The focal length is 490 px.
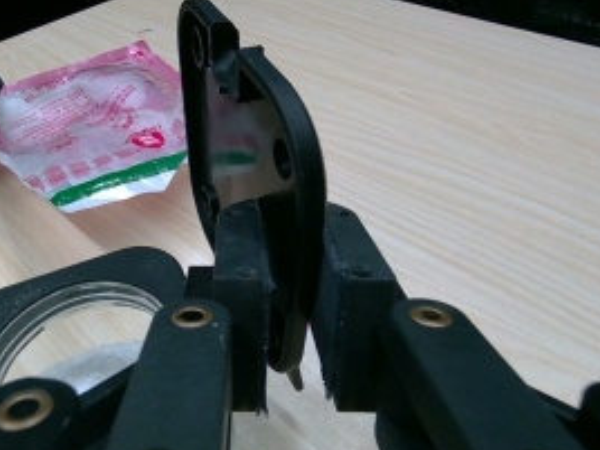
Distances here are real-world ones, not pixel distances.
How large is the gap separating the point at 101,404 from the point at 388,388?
0.139 feet

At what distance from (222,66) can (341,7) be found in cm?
47.6

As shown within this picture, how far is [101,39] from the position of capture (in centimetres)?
47.4

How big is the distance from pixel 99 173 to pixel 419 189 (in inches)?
7.53

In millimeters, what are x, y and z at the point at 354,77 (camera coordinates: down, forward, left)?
(-124, 412, -45)

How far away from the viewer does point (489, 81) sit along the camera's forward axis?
0.405 metres

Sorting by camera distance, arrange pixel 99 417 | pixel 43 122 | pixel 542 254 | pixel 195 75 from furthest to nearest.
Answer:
pixel 43 122, pixel 542 254, pixel 195 75, pixel 99 417

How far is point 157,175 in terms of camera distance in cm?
25.9

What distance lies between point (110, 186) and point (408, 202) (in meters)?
0.173

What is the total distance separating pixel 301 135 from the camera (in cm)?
7.7

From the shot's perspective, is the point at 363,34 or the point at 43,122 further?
the point at 363,34

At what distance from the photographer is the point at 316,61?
43.2cm

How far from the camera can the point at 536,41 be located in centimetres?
45.7

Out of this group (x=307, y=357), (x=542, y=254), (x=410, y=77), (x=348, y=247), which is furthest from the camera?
(x=410, y=77)

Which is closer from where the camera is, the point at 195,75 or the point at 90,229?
the point at 195,75

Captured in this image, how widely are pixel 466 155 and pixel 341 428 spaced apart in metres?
0.207

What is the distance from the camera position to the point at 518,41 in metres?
0.457

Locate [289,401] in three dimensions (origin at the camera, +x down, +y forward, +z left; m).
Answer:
(0.075, 0.210, 0.005)

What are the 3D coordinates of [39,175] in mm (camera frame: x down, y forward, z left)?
(-28, 259, 148)

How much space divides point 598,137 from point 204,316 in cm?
35.9

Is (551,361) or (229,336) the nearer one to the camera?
(229,336)

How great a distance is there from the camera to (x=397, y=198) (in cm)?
30.3

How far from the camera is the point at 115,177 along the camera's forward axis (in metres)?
0.256
